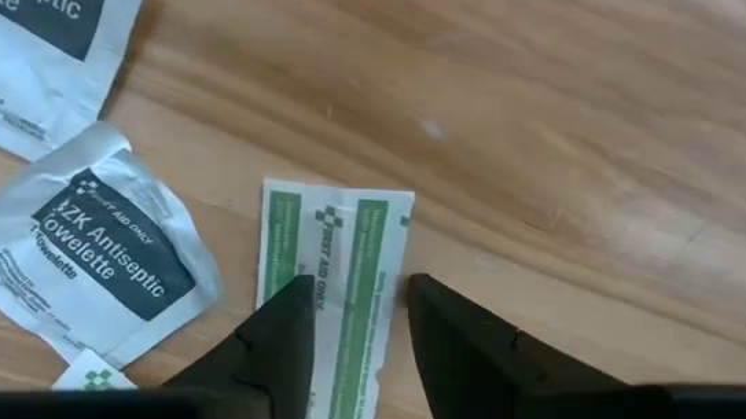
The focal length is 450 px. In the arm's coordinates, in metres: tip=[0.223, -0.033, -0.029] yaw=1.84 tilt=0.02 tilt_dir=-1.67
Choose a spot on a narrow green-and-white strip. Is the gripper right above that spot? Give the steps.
Narrow green-and-white strip: at (356, 269)
Where the gripper would land: (369, 292)
Offset right in the picture ≈ -0.003 m
Offset up in the picture ≈ 0.007 m
Picture right, in the arm's axes = (cos(yaw), sin(yaw)) = (cos(1.84), sin(1.84)) = (-0.266, 0.964)
Picture up, in the arm's axes = (-sin(yaw), cos(yaw)) = (-0.964, -0.266)
Move = offset right * picture right + offset up * picture up = -0.003 * (-0.266, 0.964) + 0.007 * (-0.964, -0.266) = (-0.006, -0.005) m
New position = tip + move = (0.223, -0.033) + (-0.006, -0.005) = (0.217, -0.038) m
Distance to move = sqrt((-0.006)^2 + (-0.005)^2) = 0.008 m
Lined up (within 0.02 m)? 0.008 < 0.02, so yes
